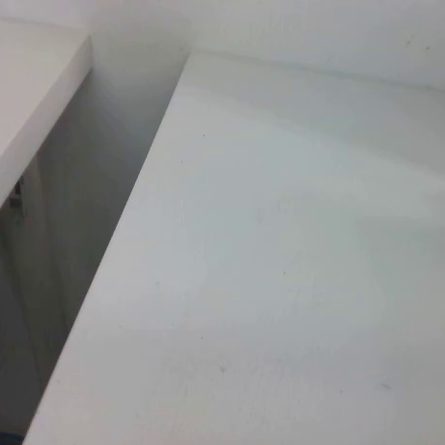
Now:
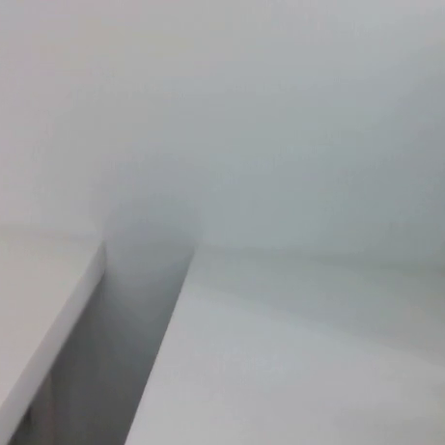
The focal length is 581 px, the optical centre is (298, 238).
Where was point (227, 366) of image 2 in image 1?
[223, 169]
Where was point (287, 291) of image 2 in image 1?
[290, 101]
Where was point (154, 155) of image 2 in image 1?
out of view
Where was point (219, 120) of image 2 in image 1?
out of view
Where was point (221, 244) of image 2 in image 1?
[220, 47]
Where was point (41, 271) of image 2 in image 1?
[21, 58]
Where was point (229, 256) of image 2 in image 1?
[228, 60]
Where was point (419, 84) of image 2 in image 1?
out of view
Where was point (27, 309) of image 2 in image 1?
[6, 94]
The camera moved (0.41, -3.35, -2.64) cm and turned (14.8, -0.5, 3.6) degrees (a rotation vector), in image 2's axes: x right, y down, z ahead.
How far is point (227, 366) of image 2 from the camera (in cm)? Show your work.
Match in image 1: (223, 169)
Lens distortion: small
Corrected for the turn = (223, 169) rotated by (-14.8, 0.5, -3.6) degrees = (228, 325)
Shift in y = 325 - 366 = -41 px
Pixels from centre = 325 - 238 = 87 px
Depth = (focal length × move down - pixels from centre × move ahead) / shift = (581 × (-3.35) - 87 × (-2.64)) / (-41) = (-1946.35 - (-229.68)) / (-41) = -1716.67 / (-41) = 41.9 cm
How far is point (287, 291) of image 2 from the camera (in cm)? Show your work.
Match in image 1: (290, 101)
Lens distortion: small
Corrected for the turn = (290, 101) rotated by (-14.8, 0.5, -3.6) degrees = (292, 254)
Shift in y = 254 - 291 = -37 px
Pixels from centre = 254 - 238 = 16 px
Depth = (focal length × move down - pixels from centre × move ahead) / shift = (581 × (-3.35) - 16 × (-2.64)) / (-37) = (-1946.35 - (-42.24)) / (-37) = -1904.11 / (-37) = 51.5 cm
